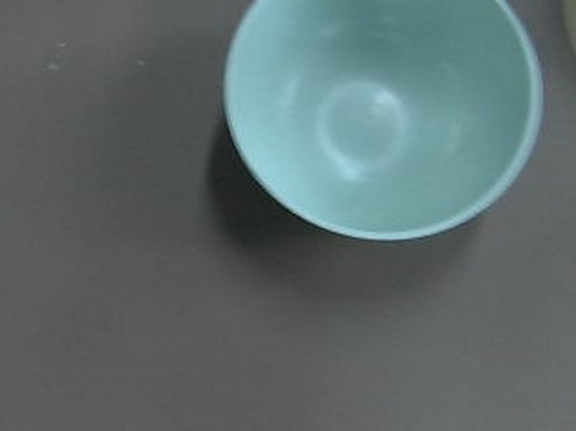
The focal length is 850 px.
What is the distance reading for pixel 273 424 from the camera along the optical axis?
1.332 ft

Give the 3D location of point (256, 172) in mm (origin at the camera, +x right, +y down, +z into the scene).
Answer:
(-14, -19, 369)

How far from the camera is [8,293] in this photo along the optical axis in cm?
41.4

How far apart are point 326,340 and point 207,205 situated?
0.088 m

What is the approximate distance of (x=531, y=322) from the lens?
41.6cm

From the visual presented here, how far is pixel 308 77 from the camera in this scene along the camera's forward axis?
1.386 ft

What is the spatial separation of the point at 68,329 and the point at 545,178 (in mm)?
245

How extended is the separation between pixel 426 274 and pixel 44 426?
200 millimetres

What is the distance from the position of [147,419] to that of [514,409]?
0.566 ft

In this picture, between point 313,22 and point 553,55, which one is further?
point 553,55

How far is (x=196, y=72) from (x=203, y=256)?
0.315 feet

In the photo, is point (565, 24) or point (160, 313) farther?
point (565, 24)

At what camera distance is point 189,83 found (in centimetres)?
43.3

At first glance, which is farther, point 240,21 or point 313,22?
point 240,21

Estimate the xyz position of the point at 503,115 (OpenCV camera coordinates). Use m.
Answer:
(0.096, -0.045, 0.393)

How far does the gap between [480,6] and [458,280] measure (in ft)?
0.421

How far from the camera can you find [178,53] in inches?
17.13

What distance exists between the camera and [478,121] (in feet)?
1.338

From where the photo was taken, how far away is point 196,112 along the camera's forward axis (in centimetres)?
43.0

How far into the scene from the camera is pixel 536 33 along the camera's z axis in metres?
0.440

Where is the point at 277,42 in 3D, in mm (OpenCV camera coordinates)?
(-5, -82, 400)
